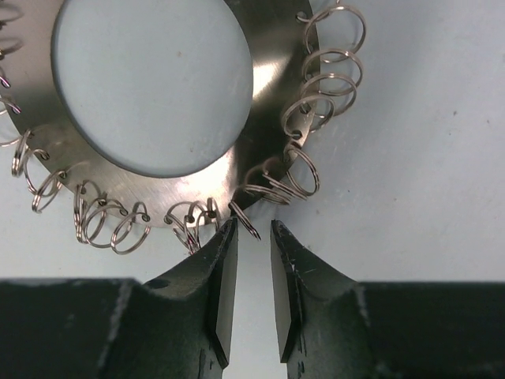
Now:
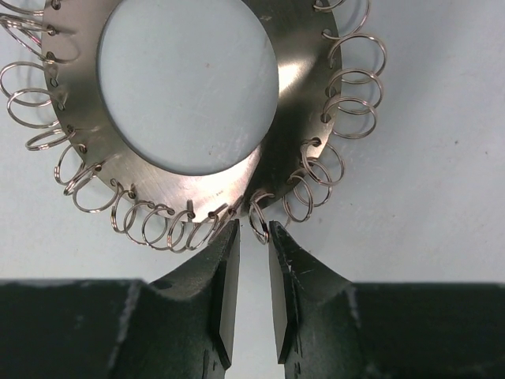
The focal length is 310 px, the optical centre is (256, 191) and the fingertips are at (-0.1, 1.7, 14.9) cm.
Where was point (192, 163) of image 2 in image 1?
[173, 163]
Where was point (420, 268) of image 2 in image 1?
[427, 254]
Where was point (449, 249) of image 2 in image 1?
[457, 230]
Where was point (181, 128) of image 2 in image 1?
[155, 126]
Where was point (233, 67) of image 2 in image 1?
[207, 55]
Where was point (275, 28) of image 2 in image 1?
[246, 13]
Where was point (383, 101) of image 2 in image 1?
[364, 78]
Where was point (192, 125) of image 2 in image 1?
[170, 122]
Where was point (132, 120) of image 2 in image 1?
[100, 122]
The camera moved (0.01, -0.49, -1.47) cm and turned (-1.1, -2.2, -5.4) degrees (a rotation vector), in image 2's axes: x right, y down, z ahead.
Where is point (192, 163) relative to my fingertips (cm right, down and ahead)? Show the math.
Same point in image 1: (173, 163)
Lens distortion: small
Corrected for the turn = (173, 163) rotated by (1.1, 2.2, 5.4) degrees = (189, 150)
Disparity in y = 150 − 163 = -13 px
Pixels from centre = 150 − 191 = -41 px
Depth = (focal length × move down − pixels from centre × move ahead) ÷ disparity = (310 × (-0.49) − (-41) × (-1.47)) ÷ (-13) = (-151.9 − 60.27) ÷ (-13) = -212.17 ÷ (-13) = 16.3 cm
Right of the camera = (x − centre x) × depth ÷ focal length = (192 − 256) × 16.3 ÷ 310 = -3.4 cm
Down from the camera = (y − centre y) × depth ÷ focal length = (163 − 191) × 16.3 ÷ 310 = -1.5 cm
Offset = (right, down, depth) − fingertips = (-3.4, -1.5, 16.3) − (-0.1, 1.7, 14.9) = (-3.3, -3.2, 1.4) cm
Between the fingers? no
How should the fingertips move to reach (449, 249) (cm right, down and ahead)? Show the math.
Same point in image 1: (457, 230)
Lens distortion: small
Corrected for the turn = (457, 230) rotated by (1.1, 2.2, 5.4) degrees = (469, 245)
Disparity in x = 469 − 449 = 20 px
Pixels from centre = 469 − 256 = 213 px
Depth = (focal length × move right − pixels from centre × move ahead) ÷ disparity = (310 × 0.01 − 213 × (-1.47)) ÷ 20 = (3.1 − (-313.11)) ÷ 20 = 316.21 ÷ 20 = 15.8 cm
Right of the camera ≈ 10.0 cm
Down from the camera ≈ 3.0 cm
Offset = (right, down, depth) − fingertips = (10.0, 3.0, 15.8) − (-0.1, 1.7, 14.9) = (10.1, 1.3, 0.9) cm
Between the fingers? no
